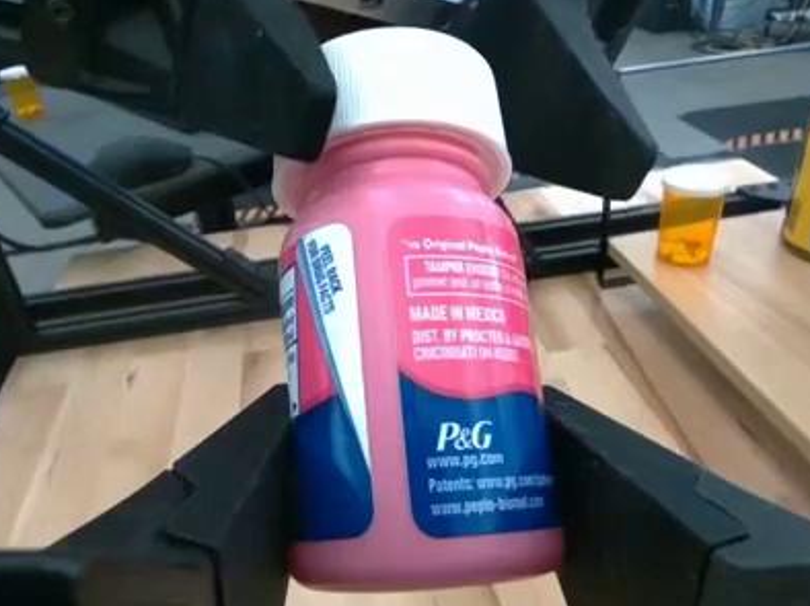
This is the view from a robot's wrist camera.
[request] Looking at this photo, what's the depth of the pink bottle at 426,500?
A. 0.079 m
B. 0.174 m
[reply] A.
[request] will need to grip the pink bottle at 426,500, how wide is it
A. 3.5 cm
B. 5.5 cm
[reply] A.
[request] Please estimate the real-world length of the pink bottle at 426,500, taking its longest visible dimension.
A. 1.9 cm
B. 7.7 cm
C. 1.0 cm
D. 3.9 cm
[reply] B.
